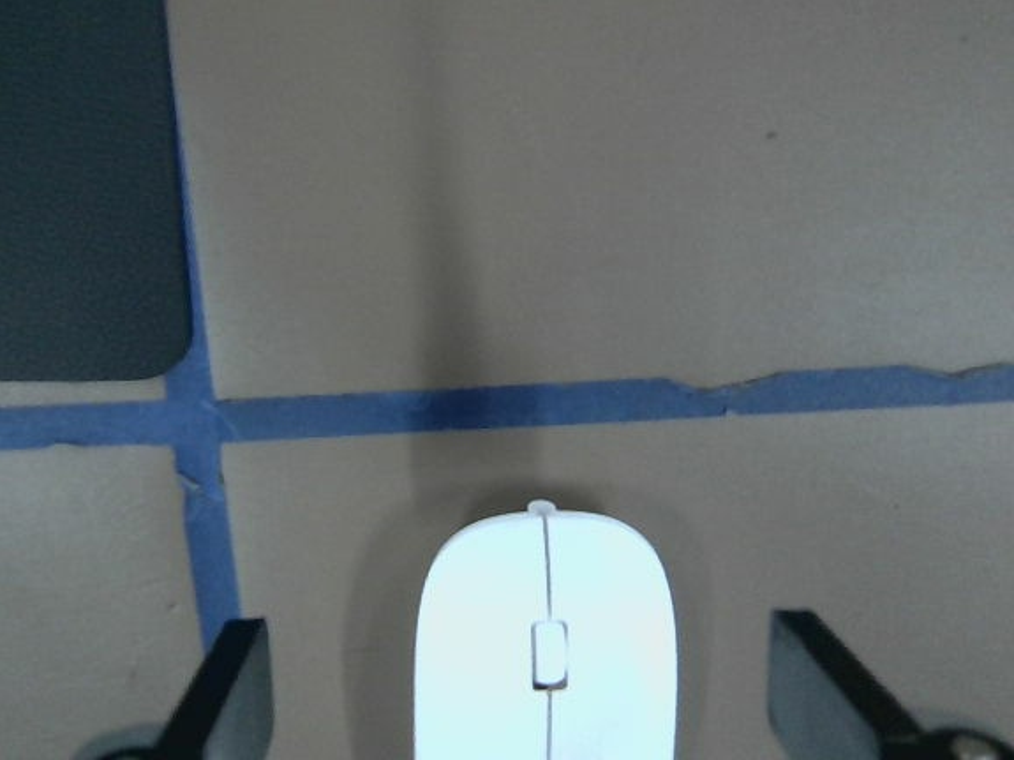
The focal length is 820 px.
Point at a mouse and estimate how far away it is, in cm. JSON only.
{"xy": [545, 637], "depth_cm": 17.1}
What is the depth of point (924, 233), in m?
0.170
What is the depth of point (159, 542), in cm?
18.3
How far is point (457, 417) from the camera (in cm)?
17.8
